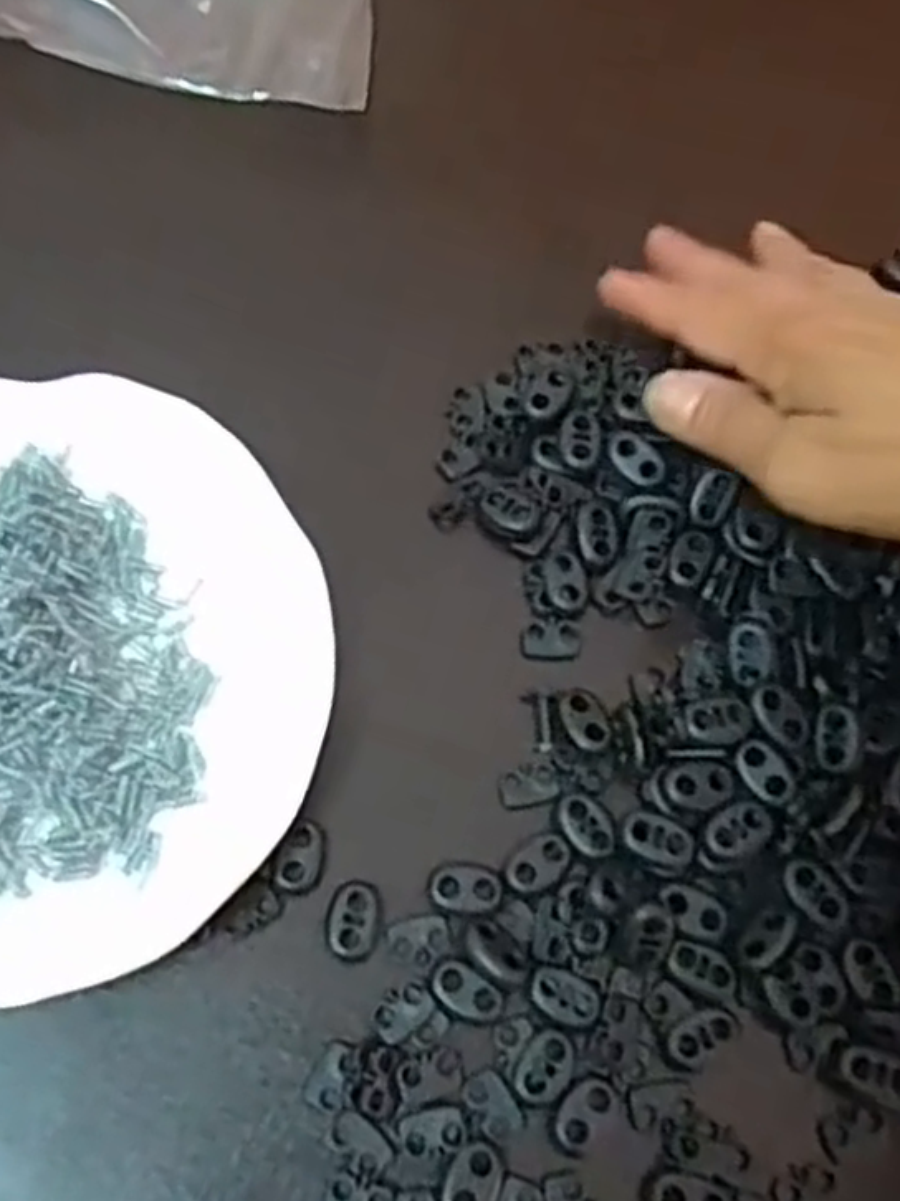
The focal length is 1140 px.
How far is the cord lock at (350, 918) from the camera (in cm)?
32.6
